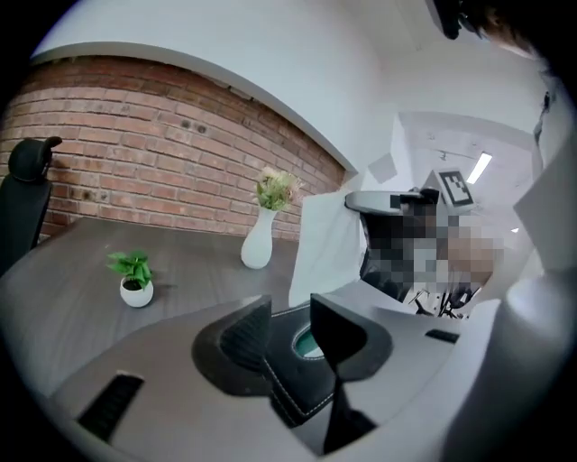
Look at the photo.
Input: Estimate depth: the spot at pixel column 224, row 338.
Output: Approx. 5.6 centimeters
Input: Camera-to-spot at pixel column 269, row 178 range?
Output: Approx. 37.5 centimeters
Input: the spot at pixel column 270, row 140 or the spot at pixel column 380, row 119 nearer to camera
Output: The spot at pixel column 270, row 140
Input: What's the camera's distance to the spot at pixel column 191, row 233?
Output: Approx. 52.5 centimeters
